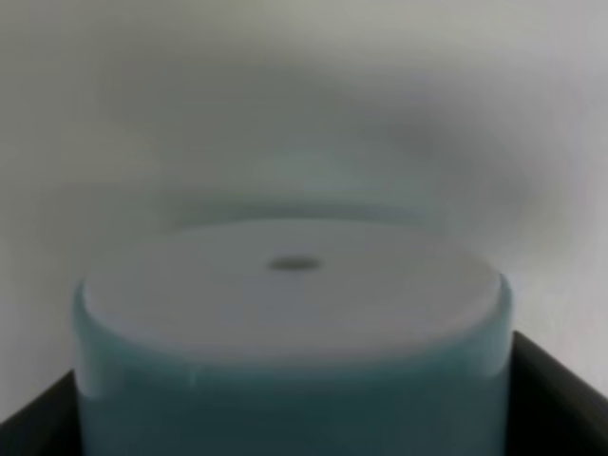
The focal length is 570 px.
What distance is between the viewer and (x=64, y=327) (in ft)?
0.532

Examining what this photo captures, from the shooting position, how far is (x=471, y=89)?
135 millimetres

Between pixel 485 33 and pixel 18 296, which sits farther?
pixel 18 296

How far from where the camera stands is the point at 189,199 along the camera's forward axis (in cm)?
15.0

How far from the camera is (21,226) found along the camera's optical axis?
0.157 m

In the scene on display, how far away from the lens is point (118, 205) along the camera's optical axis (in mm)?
153

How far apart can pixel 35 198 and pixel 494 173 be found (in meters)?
0.119

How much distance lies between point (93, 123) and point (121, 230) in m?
0.028

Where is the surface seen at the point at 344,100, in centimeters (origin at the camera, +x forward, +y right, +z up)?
(13.9, 1.0, 3.2)

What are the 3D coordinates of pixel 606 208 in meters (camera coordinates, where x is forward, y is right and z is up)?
(0.137, 0.072, 0.005)

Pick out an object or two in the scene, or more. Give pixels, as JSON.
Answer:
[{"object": "sharpener", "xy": [290, 322]}]

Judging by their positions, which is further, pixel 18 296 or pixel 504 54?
pixel 18 296

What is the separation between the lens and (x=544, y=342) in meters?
0.146

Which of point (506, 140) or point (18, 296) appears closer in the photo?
point (506, 140)

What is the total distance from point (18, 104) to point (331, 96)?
8.1cm

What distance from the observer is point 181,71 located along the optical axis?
0.467 feet

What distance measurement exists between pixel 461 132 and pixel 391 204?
0.024 m

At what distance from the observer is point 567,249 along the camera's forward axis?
5.52 inches
